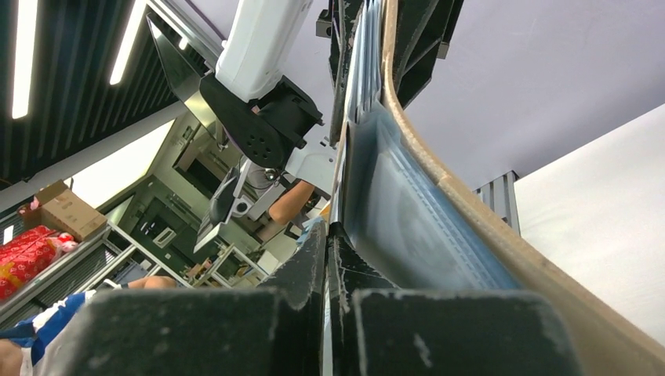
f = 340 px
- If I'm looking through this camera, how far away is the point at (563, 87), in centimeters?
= 55.7
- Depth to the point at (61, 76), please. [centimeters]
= 285.2
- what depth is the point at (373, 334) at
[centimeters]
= 3.1
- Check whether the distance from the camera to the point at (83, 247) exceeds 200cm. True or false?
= true
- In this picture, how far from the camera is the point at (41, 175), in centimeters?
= 345.8
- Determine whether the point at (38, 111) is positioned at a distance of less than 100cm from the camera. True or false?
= false
